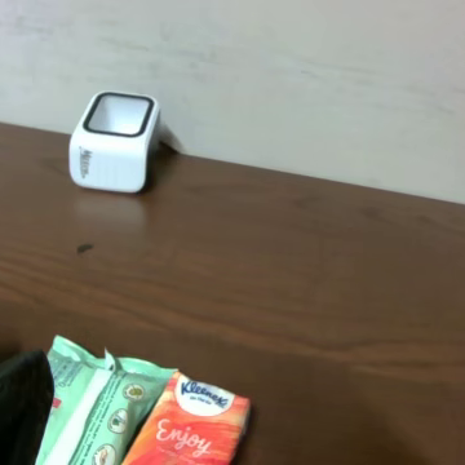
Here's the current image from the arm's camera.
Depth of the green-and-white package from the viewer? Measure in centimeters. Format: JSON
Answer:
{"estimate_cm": 23.4}
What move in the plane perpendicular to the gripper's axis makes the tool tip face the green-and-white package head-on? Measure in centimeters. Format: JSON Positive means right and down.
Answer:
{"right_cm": -8.3, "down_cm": 10.7}
